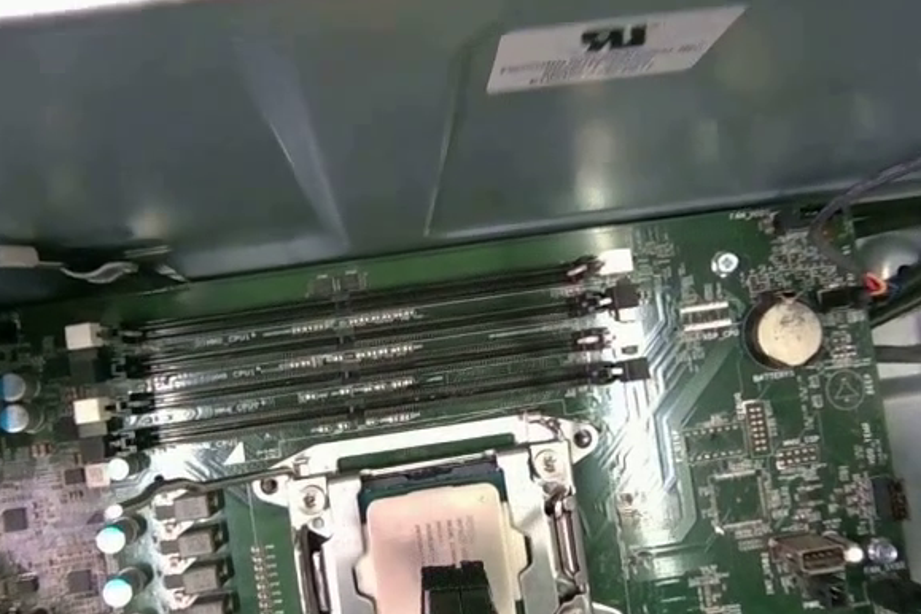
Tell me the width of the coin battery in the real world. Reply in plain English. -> The coin battery: about 23 mm.
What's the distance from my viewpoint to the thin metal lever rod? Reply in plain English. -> 185 mm from the camera.
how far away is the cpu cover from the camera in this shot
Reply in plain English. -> It's about 183 mm away.
